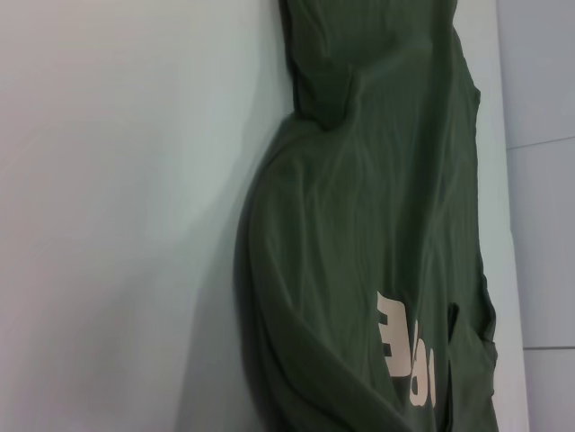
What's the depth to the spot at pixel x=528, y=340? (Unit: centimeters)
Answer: Somewhere near 91.5 cm.
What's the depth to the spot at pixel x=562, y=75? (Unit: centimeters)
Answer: Somewhere near 106.2 cm.
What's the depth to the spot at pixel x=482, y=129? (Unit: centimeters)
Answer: Somewhere near 83.0 cm.
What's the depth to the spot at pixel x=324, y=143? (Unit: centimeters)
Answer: Somewhere near 26.4 cm.
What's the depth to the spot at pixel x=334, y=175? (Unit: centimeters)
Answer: Somewhere near 28.6 cm.
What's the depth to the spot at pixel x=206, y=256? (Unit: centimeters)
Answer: Somewhere near 21.1 cm.
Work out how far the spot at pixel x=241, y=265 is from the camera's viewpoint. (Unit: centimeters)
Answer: About 22.9 cm.
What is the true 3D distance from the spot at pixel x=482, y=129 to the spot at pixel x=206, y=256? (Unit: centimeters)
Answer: It comes to 71.9 cm.
